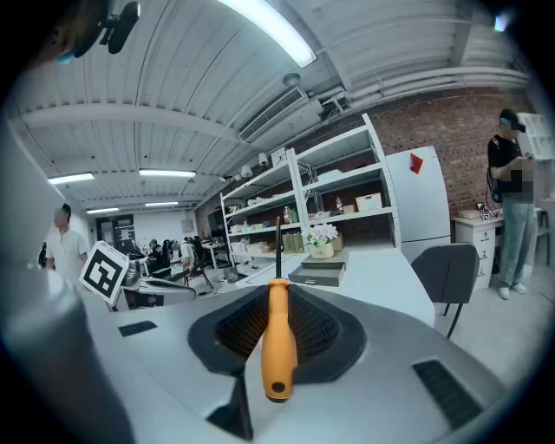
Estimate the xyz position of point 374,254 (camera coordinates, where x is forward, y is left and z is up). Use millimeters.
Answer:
(667, -571, -197)

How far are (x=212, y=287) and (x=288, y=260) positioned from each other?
224.1cm

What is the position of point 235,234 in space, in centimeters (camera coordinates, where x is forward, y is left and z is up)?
(255.8, 85.9, -26.5)

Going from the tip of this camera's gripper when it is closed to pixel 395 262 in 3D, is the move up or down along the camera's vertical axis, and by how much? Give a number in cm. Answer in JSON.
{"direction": "down", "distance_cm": 14.2}

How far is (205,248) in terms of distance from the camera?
381.9 centimetres

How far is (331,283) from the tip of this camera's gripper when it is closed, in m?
0.459

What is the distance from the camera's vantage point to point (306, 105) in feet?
4.640

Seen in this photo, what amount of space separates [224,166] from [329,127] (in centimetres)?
282.5

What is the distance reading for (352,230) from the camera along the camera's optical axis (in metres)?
1.808

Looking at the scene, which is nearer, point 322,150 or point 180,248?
point 322,150

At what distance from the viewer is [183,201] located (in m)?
4.767

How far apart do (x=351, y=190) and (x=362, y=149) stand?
0.604m

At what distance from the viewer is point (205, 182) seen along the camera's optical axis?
400.1cm

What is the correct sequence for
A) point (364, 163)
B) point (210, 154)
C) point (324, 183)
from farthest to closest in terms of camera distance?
point (210, 154) > point (364, 163) > point (324, 183)

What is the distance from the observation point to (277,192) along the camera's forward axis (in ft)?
8.502

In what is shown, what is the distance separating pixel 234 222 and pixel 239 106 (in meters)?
2.359

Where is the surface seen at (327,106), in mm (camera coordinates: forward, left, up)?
(1511, -731, 1716)

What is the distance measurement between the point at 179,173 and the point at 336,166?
306.4cm

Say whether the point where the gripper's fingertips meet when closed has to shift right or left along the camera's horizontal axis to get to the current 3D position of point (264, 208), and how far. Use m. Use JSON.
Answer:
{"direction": "left", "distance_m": 0.274}

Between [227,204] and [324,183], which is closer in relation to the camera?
[324,183]

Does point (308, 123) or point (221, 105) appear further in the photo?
point (308, 123)

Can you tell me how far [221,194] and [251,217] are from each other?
0.875 metres

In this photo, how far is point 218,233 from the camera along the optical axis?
363.0cm

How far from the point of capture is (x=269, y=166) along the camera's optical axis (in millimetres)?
2571

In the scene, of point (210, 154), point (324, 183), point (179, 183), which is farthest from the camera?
point (179, 183)

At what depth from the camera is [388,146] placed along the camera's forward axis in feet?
4.392

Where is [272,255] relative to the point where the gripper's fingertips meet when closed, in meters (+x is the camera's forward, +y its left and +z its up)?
(1.867, 0.076, -0.469)
